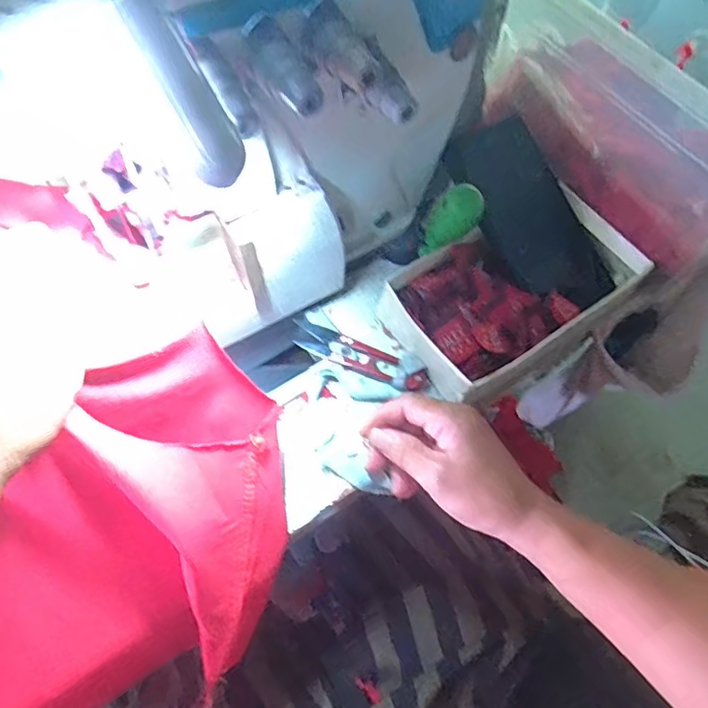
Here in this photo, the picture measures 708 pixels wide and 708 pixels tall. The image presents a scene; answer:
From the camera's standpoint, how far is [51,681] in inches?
11.74

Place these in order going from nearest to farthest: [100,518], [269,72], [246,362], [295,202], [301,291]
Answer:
[269,72] < [100,518] < [295,202] < [301,291] < [246,362]

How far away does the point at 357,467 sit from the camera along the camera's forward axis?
1.195 feet

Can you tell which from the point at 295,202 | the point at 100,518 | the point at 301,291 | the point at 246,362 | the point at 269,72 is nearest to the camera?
the point at 269,72

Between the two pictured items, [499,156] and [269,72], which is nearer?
[269,72]

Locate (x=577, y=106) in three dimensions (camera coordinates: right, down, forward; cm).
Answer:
(16.4, -18.1, 39.5)

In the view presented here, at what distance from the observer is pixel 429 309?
1.274 feet

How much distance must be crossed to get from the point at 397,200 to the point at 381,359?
0.125m

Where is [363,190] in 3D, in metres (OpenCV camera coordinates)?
(0.007, -0.117, 0.386)

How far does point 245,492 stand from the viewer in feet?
1.066

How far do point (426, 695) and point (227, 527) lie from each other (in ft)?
0.659

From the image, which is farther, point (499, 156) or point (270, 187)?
point (499, 156)

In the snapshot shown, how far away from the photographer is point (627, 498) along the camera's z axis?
1.175 meters

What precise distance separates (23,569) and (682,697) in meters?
0.365

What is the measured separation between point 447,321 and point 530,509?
0.458ft

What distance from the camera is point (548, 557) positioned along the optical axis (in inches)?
12.33

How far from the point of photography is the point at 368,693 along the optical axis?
1.314 feet

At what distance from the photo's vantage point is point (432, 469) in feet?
1.044

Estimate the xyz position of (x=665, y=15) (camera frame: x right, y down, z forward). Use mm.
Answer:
(268, -291, 464)

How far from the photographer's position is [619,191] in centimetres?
40.4

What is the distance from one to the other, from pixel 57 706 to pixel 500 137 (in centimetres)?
49.9

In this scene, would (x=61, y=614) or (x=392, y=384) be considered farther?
(x=392, y=384)

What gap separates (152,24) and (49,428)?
0.173 metres
